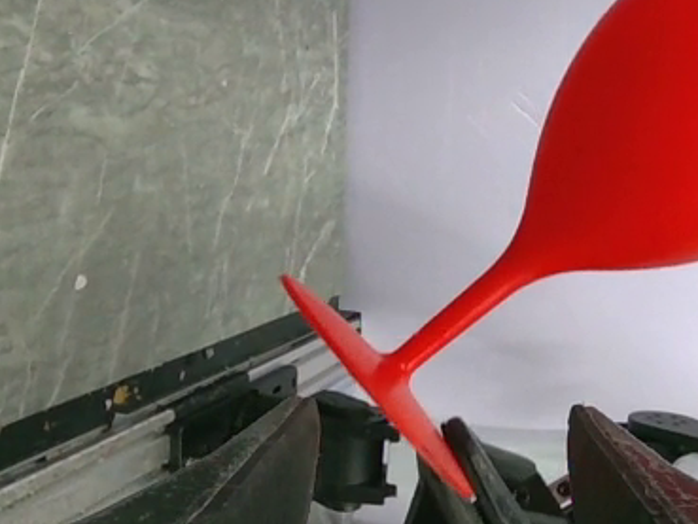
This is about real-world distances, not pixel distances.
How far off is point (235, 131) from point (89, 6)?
181 millimetres

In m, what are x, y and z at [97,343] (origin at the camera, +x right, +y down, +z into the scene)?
(-0.162, 0.054, 0.503)

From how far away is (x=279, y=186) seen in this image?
0.72 m

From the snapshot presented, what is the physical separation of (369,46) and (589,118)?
28.40 inches

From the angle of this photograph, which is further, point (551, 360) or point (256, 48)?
point (551, 360)

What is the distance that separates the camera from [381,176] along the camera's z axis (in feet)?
2.92

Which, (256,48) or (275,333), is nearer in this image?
(256,48)

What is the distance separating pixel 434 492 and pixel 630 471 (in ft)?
0.39

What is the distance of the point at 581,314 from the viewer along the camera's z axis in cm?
83.5

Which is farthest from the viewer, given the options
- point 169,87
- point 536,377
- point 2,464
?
point 536,377

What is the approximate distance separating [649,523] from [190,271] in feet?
1.75

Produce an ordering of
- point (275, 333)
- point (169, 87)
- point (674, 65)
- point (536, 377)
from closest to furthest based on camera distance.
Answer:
point (674, 65)
point (169, 87)
point (275, 333)
point (536, 377)

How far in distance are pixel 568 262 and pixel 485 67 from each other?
0.68 m

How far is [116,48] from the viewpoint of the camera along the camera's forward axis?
19.83 inches

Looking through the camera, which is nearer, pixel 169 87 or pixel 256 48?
pixel 169 87

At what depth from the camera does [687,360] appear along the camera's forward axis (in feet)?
2.64

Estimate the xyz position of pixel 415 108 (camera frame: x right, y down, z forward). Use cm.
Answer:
(7.8, -17.6, 86.4)

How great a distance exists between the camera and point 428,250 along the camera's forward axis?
0.89 meters

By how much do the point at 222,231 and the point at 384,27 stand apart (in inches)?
14.34

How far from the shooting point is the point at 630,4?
0.19 m

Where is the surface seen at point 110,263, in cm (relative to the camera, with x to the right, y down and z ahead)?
(-15.5, 0.2, 51.0)

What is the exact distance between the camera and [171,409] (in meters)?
0.58

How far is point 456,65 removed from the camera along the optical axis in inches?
33.08
